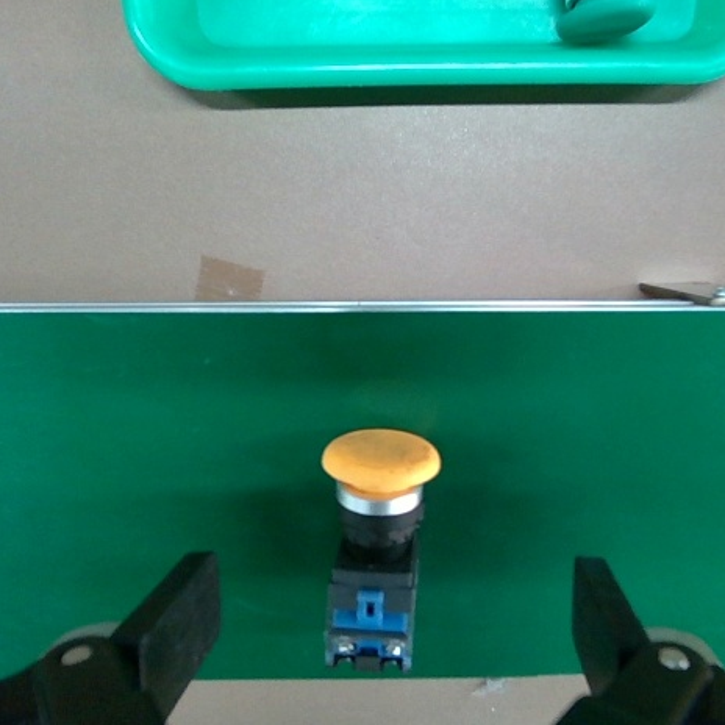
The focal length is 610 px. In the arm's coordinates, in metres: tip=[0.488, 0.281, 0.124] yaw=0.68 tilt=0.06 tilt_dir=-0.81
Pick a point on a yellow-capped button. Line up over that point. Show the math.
Yellow-capped button: at (380, 463)
Going straight down, the gripper lands at: (405, 528)
Offset right in the picture ≈ -0.008 m
Offset up in the picture ≈ 0.019 m
Picture right, in the arm's axes = (cos(yaw), sin(yaw)) = (cos(0.68), sin(0.68)) = (0.778, 0.629)
Picture up, in the arm's axes = (-sin(yaw), cos(yaw)) = (-0.629, 0.778)
Move = offset right × picture right + offset up × picture up = -0.008 × (0.778, 0.629) + 0.019 × (-0.629, 0.778) = (-0.018, 0.010) m
Target = tip + move = (0.488, 0.281) + (-0.018, 0.010) = (0.470, 0.291) m
Distance to move = √((-0.018)² + 0.010²) = 0.021 m
Lined up before the move (within 0.02 m)? 0.021 ≥ 0.02, so no
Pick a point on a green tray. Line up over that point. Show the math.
Green tray: at (210, 30)
Going straight down, the gripper lands at: (405, 528)
Offset right in the picture ≈ -0.083 m
Offset up in the picture ≈ 0.178 m
Picture right, in the arm's axes = (cos(yaw), sin(yaw)) = (cos(0.68), sin(0.68)) = (0.778, 0.629)
Picture up, in the arm's axes = (-sin(yaw), cos(yaw)) = (-0.629, 0.778)
Move = offset right × picture right + offset up × picture up = -0.083 × (0.778, 0.629) + 0.178 × (-0.629, 0.778) = (-0.177, 0.086) m
Target = tip + move = (0.488, 0.281) + (-0.177, 0.086) = (0.311, 0.367) m
Distance to move = √((-0.177)² + 0.086²) = 0.197 m
Lined up before the move (within 0.02 m)? 0.197 ≥ 0.02, so no
